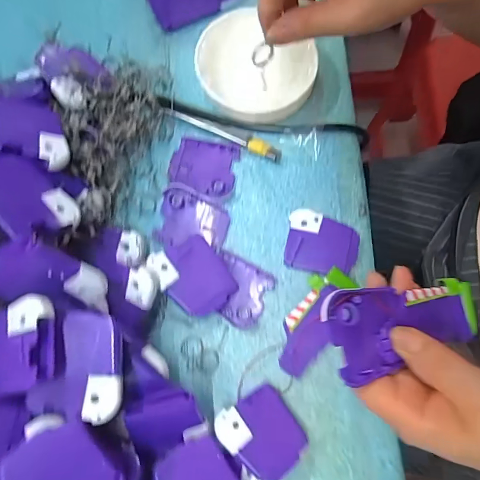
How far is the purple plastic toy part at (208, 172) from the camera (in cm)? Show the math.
Opposite edges: (169, 162), (235, 179)
Actual size ~ 6.0 cm
Size in the image = sqrt((235 - 169)**2 + (179 - 162)**2) = 68 px
Focal length ~ 370 px
Distance from the camera = focal length * actual size / size in the image = 370 * 6.0 / 68 = 32.6 cm
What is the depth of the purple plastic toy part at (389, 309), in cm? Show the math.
Opposite edges: (331, 344), (471, 295)
Actual size ~ 9.2 cm
Size in the image = sqrt((471 - 331)**2 + (344 - 295)**2) = 148 px
Distance from the camera = focal length * actual size / size in the image = 370 * 9.2 / 148 = 23.0 cm
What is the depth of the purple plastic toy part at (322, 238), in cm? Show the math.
Opposite edges: (286, 241), (359, 241)
Actual size ~ 6.4 cm
Size in the image = 359 - 286 = 73 px
Distance from the camera = focal length * actual size / size in the image = 370 * 6.4 / 73 = 32.4 cm
